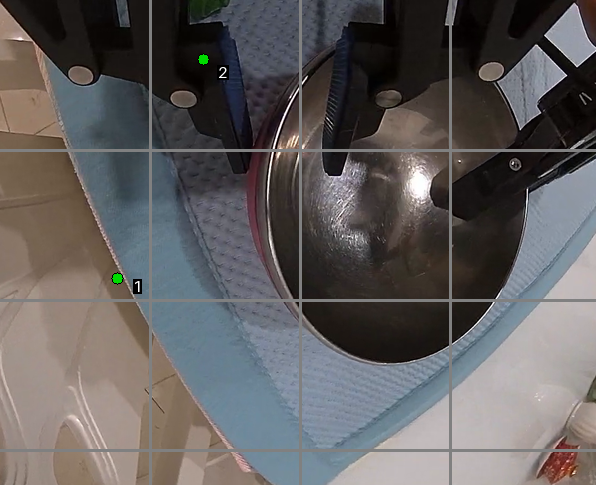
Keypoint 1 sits 8 inches from the camera.
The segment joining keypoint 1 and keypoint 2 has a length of 8 inches.
